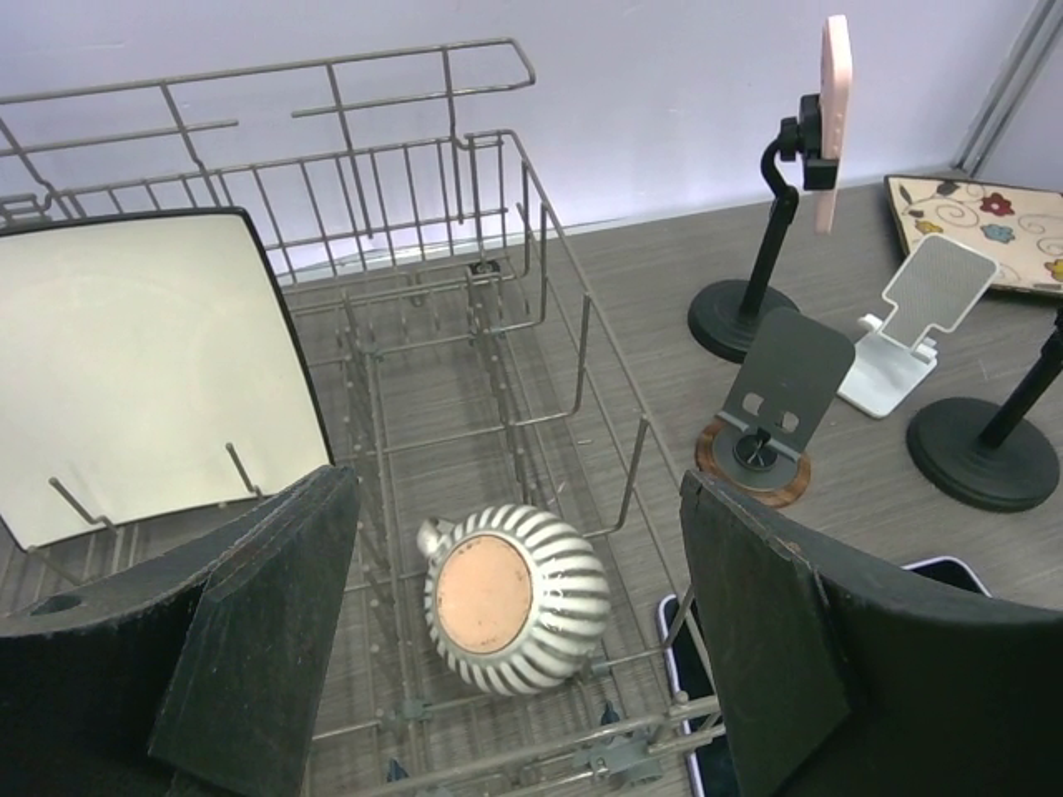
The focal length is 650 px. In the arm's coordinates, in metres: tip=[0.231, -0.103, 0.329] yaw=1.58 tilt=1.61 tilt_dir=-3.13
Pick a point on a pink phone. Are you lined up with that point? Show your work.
Pink phone: pixel (836, 82)
Going straight down, the gripper lands at: (523, 787)
Offset right in the picture: about 0.199 m
Offset up in the picture: about 0.343 m
Picture right, in the arm's axes = (cos(yaw), sin(yaw)) = (cos(1.58), sin(1.58)) = (-0.009, 1.000)
Picture up, in the arm's axes = (-sin(yaw), cos(yaw)) = (-1.000, -0.009)
Move = offset right * picture right + offset up * picture up = 0.199 * (-0.009, 1.000) + 0.343 * (-1.000, -0.009) = (-0.345, 0.196) m
Target = tip + move = (0.231, -0.103) + (-0.345, 0.196) = (-0.114, 0.093) m
Length of the move = sqrt((-0.345)^2 + 0.196^2) = 0.397 m
Lined up (within 0.02 m)? 0.397 >= 0.02, so no
